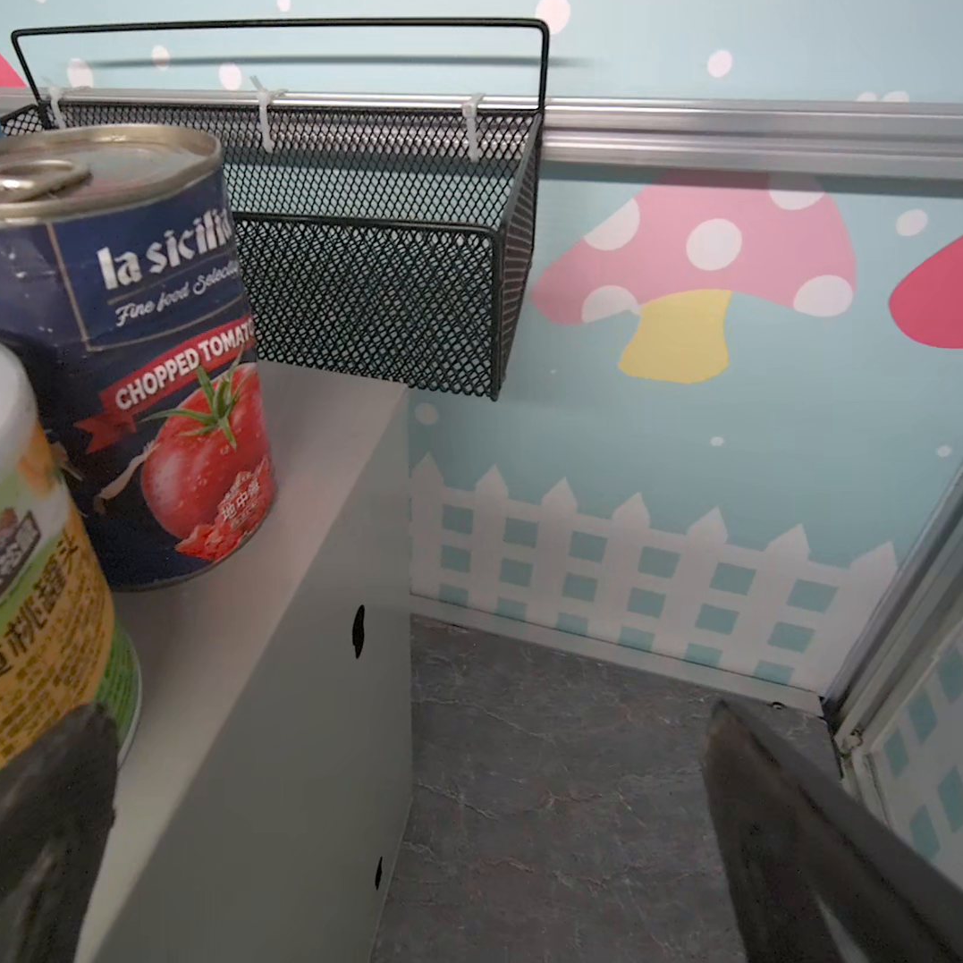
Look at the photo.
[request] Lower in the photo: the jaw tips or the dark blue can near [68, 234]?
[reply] the jaw tips
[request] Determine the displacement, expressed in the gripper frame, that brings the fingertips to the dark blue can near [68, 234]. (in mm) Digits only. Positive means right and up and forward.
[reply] [-68, +61, +64]
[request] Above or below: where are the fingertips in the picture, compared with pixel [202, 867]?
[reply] above
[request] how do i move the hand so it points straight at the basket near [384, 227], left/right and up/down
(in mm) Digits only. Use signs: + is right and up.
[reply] [-7, +36]
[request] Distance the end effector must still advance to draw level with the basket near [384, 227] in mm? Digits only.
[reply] 191
